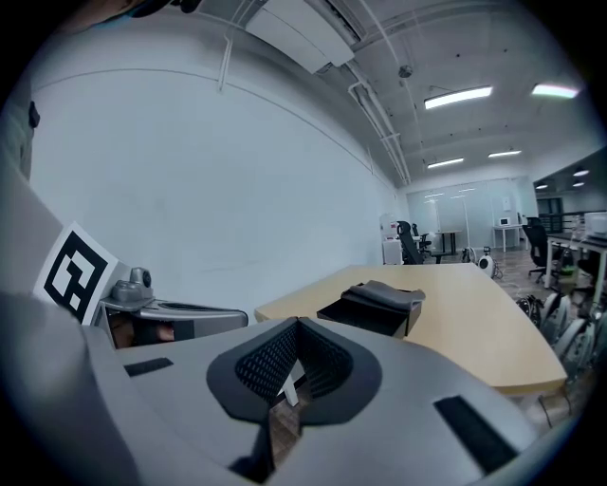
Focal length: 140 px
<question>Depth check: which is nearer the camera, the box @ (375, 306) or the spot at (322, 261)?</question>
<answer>the box @ (375, 306)</answer>
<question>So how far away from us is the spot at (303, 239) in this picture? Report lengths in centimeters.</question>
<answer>93.0 cm</answer>
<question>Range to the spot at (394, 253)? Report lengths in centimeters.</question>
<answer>202.3 cm</answer>
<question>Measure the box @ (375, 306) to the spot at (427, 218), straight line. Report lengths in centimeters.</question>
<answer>465.7 cm</answer>
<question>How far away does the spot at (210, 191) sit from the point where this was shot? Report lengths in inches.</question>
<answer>21.6 in</answer>
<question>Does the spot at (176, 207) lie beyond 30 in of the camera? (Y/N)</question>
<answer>N</answer>
